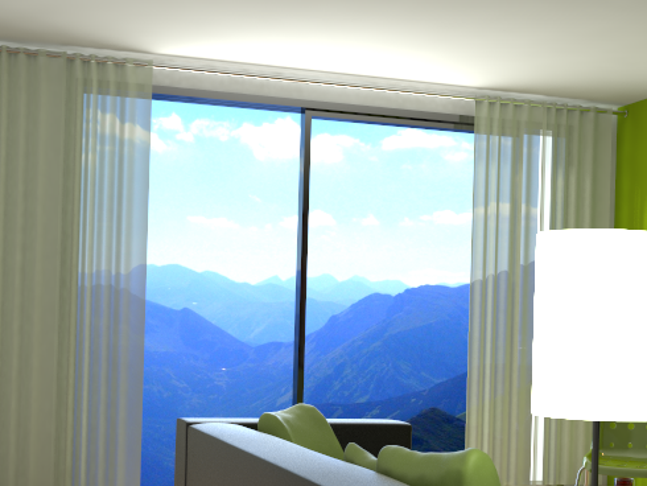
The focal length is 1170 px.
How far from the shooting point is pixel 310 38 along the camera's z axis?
6.60 metres

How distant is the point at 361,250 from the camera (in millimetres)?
13821

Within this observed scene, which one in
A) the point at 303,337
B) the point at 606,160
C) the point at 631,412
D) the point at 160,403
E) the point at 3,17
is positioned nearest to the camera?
the point at 631,412

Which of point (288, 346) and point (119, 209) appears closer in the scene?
point (119, 209)

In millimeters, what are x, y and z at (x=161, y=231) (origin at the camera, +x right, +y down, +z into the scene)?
(-1837, -121, 13436)

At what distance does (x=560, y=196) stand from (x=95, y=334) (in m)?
3.20

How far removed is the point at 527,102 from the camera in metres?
7.82

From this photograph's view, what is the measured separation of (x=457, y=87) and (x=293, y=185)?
6241mm

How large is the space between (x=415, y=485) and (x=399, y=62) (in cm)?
431

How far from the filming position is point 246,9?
239 inches

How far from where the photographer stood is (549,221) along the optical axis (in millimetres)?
7826

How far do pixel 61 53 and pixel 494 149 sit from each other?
9.21 ft

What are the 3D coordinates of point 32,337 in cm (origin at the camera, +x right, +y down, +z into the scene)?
(-167, 55, 678)

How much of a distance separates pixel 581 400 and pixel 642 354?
159 millimetres

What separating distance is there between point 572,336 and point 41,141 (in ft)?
16.4

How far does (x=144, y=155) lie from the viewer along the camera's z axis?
7050mm

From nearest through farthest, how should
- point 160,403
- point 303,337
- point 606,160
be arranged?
1. point 303,337
2. point 606,160
3. point 160,403

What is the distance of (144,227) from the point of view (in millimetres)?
7014

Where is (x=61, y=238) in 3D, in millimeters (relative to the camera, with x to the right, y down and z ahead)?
(-1529, -23, 6915)

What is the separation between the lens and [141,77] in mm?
7090

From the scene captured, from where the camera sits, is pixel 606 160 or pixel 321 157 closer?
pixel 606 160

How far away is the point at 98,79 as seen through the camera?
7.04 meters

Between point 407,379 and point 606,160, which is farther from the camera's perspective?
point 407,379
